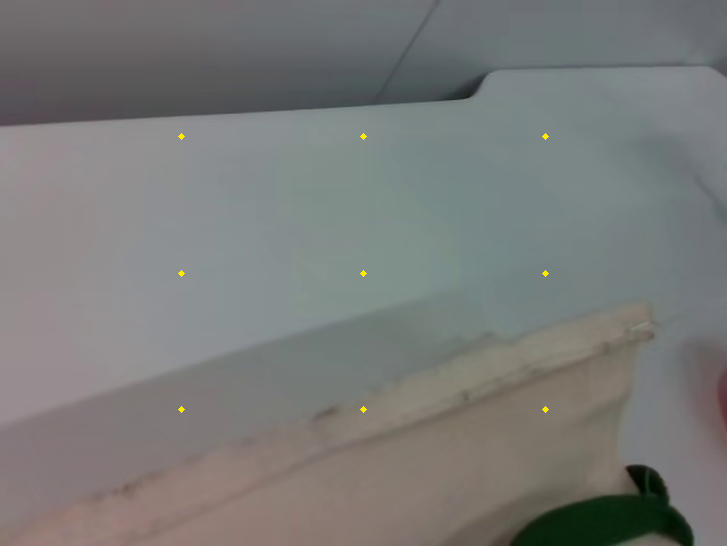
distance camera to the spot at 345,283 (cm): 33.1
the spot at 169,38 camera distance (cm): 33.6
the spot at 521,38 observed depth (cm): 47.4
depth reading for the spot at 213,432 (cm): 26.4
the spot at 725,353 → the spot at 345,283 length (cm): 26.2
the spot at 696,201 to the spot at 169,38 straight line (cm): 40.2
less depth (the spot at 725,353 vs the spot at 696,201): spot at 725,353
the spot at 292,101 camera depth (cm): 41.7
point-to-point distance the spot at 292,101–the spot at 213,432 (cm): 22.5
